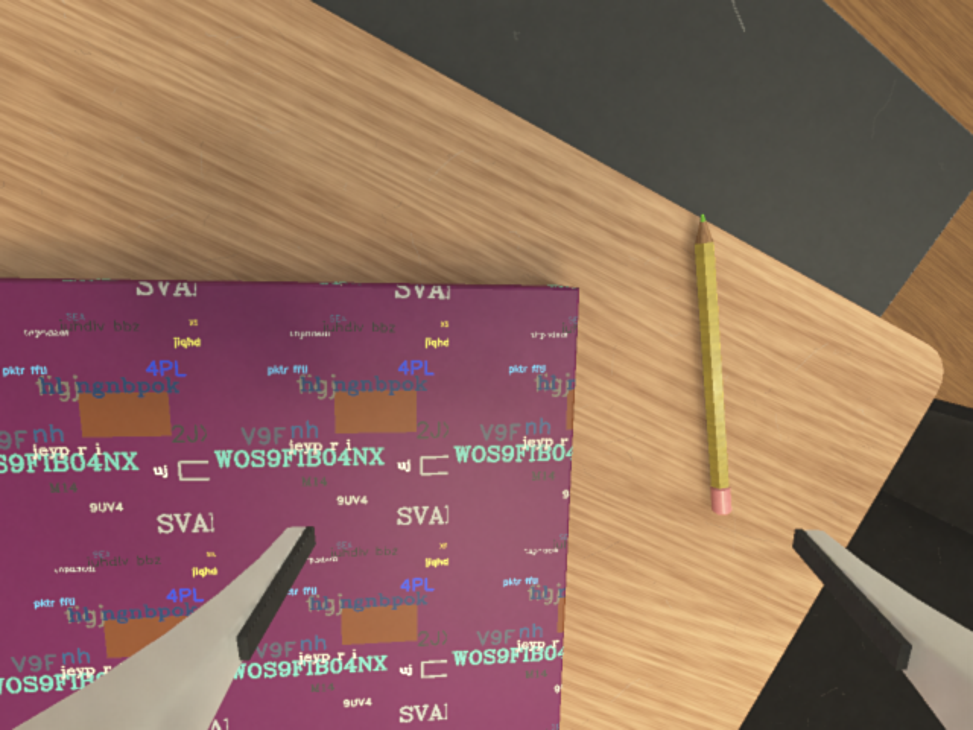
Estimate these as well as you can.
**Question:** Sideways adjustment for the pencil? Answer in m.
**Answer:** right by 0.069 metres

**Question:** Relative move from jaws to the spot at 17,137? Answer in m.
**Answer:** left by 0.170 metres, up by 0.096 metres, forward by 0.076 metres

**Question:** Along the approach direction, how far is the box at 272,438 past the fingertips? Answer in m.
**Answer:** 0.053 metres

**Question:** to point at the box how must the gripper move in left right and up down
Answer in m.
**Answer:** left by 0.086 metres, up by 0.001 metres

